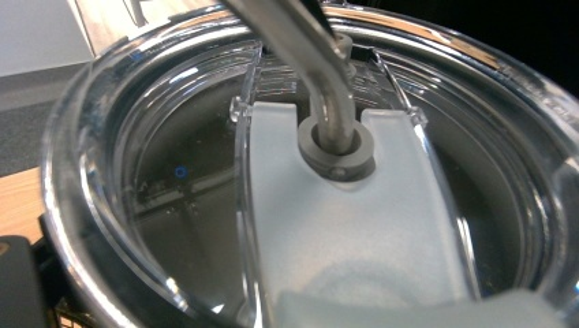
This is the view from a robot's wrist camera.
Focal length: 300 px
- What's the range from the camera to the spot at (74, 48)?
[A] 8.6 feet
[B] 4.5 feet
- B
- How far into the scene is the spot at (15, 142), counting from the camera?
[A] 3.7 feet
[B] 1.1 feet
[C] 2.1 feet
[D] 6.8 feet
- A
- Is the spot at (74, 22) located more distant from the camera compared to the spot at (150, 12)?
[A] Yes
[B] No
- B
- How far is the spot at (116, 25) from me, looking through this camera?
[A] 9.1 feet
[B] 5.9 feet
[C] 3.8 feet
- B
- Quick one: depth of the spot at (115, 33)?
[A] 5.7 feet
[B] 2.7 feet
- A
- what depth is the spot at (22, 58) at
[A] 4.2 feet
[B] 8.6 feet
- A
